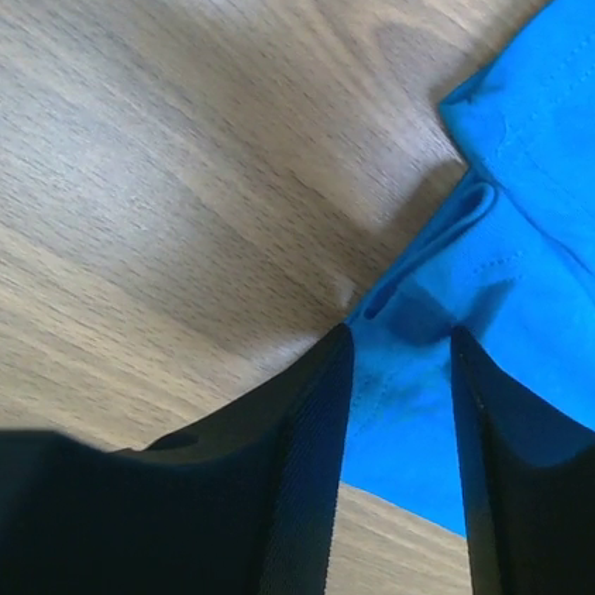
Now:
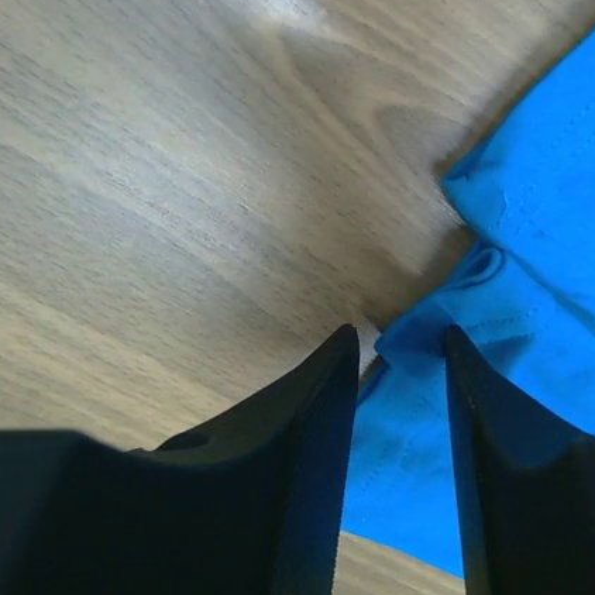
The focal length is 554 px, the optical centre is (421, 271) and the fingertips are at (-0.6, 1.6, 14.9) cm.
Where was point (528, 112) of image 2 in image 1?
[529, 39]
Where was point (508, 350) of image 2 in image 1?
[494, 295]
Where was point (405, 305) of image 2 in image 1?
[392, 239]
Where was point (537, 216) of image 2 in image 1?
[534, 148]
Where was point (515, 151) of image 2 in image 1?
[516, 78]
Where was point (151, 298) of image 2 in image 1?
[119, 218]
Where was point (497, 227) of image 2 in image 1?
[494, 156]
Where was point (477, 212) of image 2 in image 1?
[475, 138]
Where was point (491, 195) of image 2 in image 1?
[492, 120]
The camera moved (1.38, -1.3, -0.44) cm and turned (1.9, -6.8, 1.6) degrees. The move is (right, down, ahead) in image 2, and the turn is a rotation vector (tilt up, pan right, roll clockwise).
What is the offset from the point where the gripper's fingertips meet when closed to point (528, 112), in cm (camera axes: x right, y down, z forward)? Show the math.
Same point in image 1: (529, 39)
Lens distortion: small
Corrected for the turn = (529, 39) rotated by (-1.9, 6.8, -1.6) degrees = (591, 50)
Shift in x = 591 − 528 = 63 px
Pixels from centre = 591 − 421 = 170 px
Depth = (focal length × move right − pixels from centre × move ahead) ÷ shift = (554 × 1.38 − 170 × (-0.44)) ÷ 63 = (764.52 − (-74.8)) ÷ 63 = 839.32 ÷ 63 = 13.3 cm
Right of the camera = (x − centre x) × depth ÷ focal length = (528 − 421) × 13.3 ÷ 554 = 2.6 cm
Down from the camera = (y − centre y) × depth ÷ focal length = (112 − 271) × 13.3 ÷ 554 = -3.8 cm
Offset = (right, down, depth) − fingertips = (2.6, -3.8, 13.3) − (-0.6, 1.6, 14.9) = (3.2, -5.4, -1.6) cm
Between the fingers? no
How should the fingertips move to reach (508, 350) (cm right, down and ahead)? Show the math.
Same point in image 1: (494, 295)
Lens distortion: small
Corrected for the turn = (494, 295) rotated by (-1.9, 6.8, -1.6) degrees = (563, 311)
Shift in x = 563 − 508 = 55 px
Pixels from centre = 563 − 421 = 142 px
Depth = (focal length × move right − pixels from centre × move ahead) ÷ shift = (554 × 1.38 − 142 × (-0.44)) ÷ 55 = (764.52 − (-62.48)) ÷ 55 = 827 ÷ 55 = 15.0 cm
Right of the camera = (x − centre x) × depth ÷ focal length = (508 − 421) × 15.0 ÷ 554 = 2.4 cm
Down from the camera = (y − centre y) × depth ÷ focal length = (350 − 271) × 15.0 ÷ 554 = 2.1 cm
Offset = (right, down, depth) − fingertips = (2.4, 2.1, 15.0) − (-0.6, 1.6, 14.9) = (3.0, 0.5, 0.1) cm
Between the fingers? maybe
